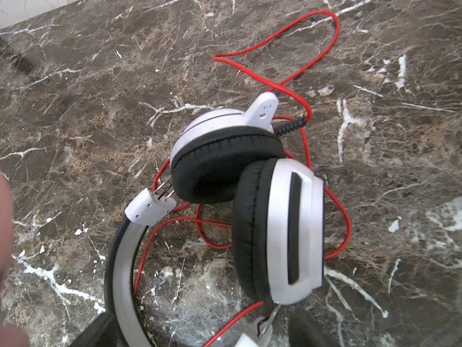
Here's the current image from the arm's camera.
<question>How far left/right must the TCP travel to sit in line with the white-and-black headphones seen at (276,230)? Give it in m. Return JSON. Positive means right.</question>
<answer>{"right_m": 0.043}</answer>
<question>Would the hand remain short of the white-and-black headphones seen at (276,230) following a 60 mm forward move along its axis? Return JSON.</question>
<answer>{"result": false}</answer>
